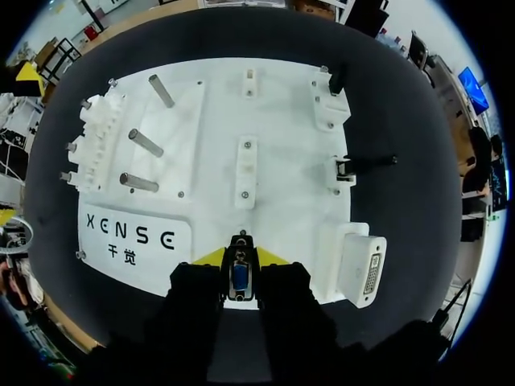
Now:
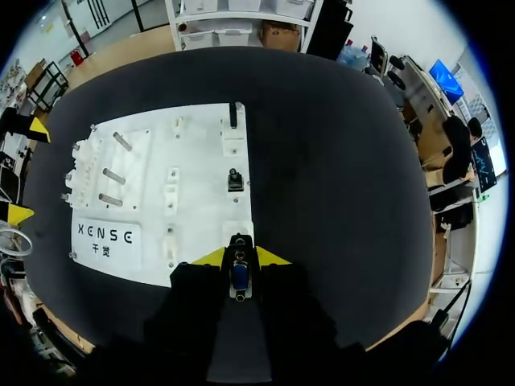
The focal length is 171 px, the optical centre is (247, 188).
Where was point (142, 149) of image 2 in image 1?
[194, 105]
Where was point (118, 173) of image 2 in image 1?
[152, 139]
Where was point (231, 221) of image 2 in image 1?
[329, 222]
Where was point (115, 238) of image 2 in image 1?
[145, 240]
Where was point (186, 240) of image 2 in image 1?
[266, 246]
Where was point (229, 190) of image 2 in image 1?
[337, 177]
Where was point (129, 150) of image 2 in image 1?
[171, 107]
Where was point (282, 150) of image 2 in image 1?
[374, 135]
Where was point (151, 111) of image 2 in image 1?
[202, 60]
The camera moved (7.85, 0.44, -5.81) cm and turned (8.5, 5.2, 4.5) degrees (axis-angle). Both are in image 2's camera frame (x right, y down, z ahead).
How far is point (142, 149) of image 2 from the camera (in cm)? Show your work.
In image 1: (194, 105)
Lens distortion: too large to triangulate
Depth by eye: about 20.3 cm
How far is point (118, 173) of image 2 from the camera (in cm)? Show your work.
In image 1: (152, 139)
Lens distortion: too large to triangulate
Depth by eye: about 19.0 cm
